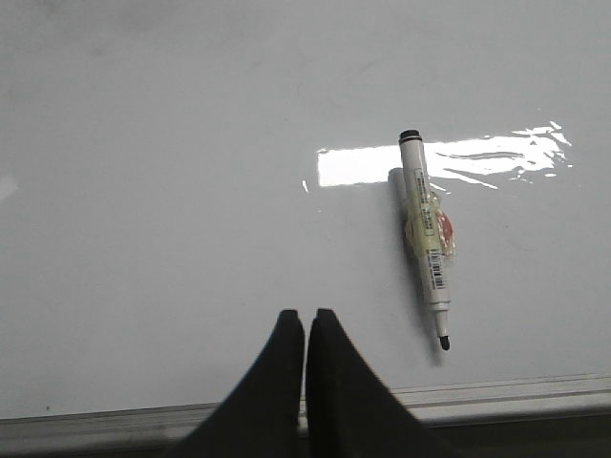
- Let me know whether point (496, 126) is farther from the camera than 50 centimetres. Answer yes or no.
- no
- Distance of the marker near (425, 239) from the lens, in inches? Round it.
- 11 inches
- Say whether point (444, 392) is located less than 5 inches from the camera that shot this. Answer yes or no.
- no
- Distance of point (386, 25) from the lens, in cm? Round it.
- 37 centimetres
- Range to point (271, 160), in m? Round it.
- 0.33 metres
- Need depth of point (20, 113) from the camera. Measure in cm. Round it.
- 34 centimetres
